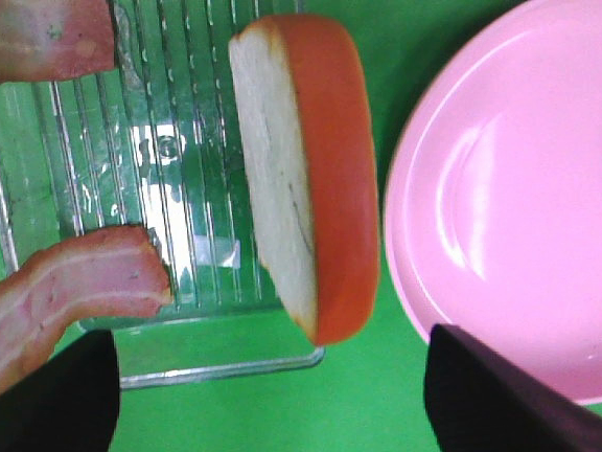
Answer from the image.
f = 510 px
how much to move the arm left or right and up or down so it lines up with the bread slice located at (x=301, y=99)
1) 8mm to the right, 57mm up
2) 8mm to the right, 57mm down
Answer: 1)
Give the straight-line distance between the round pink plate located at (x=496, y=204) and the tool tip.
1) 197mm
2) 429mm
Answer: 1)
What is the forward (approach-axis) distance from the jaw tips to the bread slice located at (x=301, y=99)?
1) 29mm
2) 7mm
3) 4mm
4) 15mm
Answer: 1)
